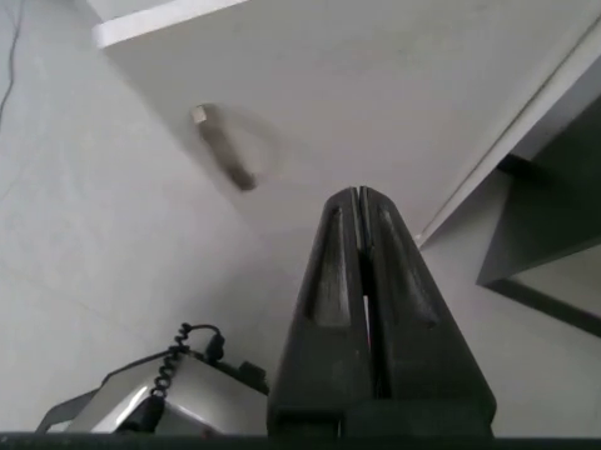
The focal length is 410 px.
Taking depth into account, pixel (x=70, y=50) and pixel (x=179, y=256) are 70.6 cm apart.
Ranking pixel (x=15, y=59) and pixel (x=179, y=256) by depth, the farther comes out as pixel (x=15, y=59).
Judging by eye, pixel (x=35, y=80) is 122.9 cm from the camera.
